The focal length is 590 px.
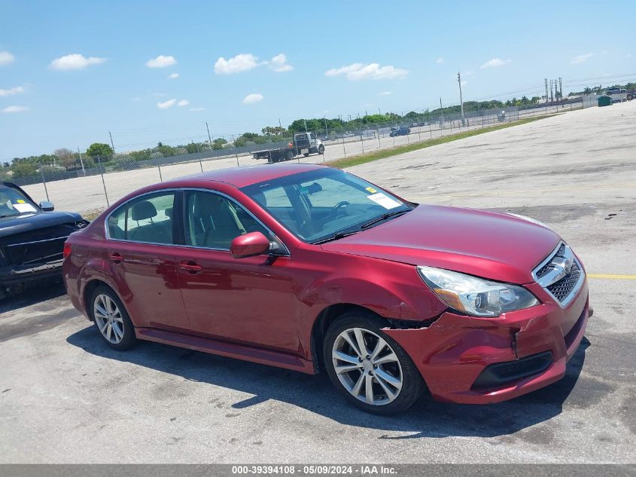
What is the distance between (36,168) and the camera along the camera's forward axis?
38.9 meters

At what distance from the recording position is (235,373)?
16.6ft

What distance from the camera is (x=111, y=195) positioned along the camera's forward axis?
1191 inches

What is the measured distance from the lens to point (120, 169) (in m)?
41.7

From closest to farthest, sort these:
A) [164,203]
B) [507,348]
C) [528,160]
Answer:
[507,348] → [164,203] → [528,160]

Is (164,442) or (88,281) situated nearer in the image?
(164,442)

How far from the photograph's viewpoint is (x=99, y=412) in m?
4.62

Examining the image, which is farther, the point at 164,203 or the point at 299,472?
the point at 164,203

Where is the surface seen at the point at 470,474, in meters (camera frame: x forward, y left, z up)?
(3.16, -0.82, -1.27)

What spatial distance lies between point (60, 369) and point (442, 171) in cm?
1659

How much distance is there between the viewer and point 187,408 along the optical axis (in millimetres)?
4516

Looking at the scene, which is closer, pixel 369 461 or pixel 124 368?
pixel 369 461

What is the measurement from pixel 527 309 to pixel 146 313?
11.4 feet

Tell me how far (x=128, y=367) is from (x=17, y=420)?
1.09 metres

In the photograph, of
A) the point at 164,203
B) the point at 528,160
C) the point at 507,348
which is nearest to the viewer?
the point at 507,348

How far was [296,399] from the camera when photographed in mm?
4387

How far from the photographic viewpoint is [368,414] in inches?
157

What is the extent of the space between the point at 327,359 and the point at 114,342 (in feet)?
9.49

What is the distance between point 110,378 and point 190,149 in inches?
2039

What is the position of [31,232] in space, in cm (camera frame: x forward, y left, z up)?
(839, 410, 9)

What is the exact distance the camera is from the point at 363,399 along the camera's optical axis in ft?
13.1

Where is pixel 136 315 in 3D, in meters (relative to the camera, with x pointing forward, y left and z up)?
(5.60, 1.73, -0.73)

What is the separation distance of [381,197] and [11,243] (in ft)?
18.6
